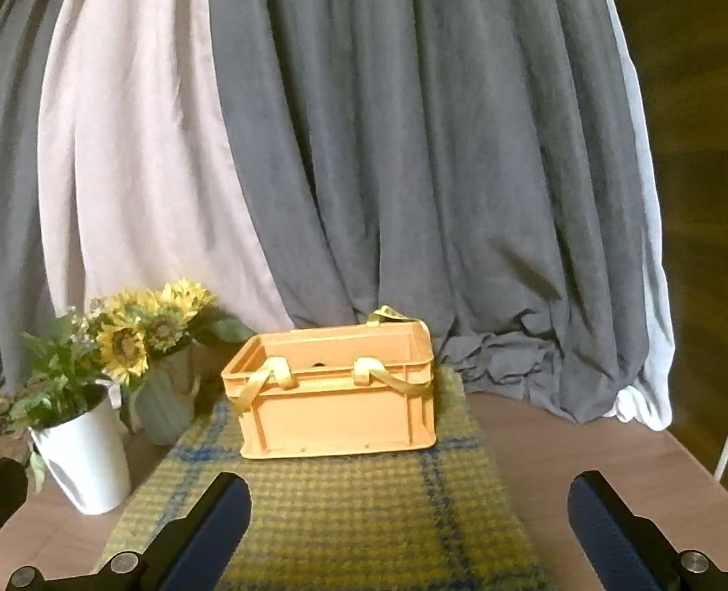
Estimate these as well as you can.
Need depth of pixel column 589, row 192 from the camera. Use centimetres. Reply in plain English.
Somewhere near 49.7 cm.
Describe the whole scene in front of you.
A yellow and blue plaid cloth runs along a brown wooden-looking surface, and an orange crate with yellow straps stands on it. To the left are a leafy plant in a white pot and a bunch of sunflowers. Grey and pale curtains hang behind, and two dark gripper fingers reach in from the bottom corners.
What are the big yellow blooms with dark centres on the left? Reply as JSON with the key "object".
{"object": "sunflowers"}
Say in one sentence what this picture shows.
An orange crate with yellow straps sits on a plaid cloth in front of grey and pale curtains, with potted plants and sunflowers to the left.
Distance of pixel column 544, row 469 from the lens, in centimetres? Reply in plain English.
Roughly 47.5 cm from the viewpoint.
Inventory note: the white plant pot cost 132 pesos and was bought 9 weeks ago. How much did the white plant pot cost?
The white plant pot cost 132 pesos.
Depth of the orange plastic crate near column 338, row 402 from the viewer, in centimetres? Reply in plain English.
I'd say 54.1 cm.
